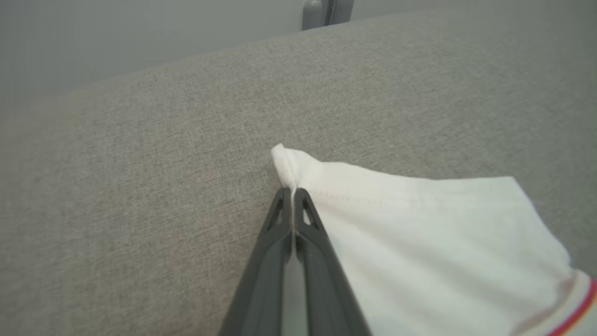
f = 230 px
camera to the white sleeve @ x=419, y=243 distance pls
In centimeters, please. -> 10 cm
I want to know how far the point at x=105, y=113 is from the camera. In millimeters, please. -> 126 mm
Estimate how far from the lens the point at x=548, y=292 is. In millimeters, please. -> 96 mm
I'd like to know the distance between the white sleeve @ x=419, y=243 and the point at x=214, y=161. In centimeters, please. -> 11 cm
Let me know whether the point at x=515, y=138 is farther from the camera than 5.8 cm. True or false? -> true
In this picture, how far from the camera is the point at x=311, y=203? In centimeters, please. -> 9 cm
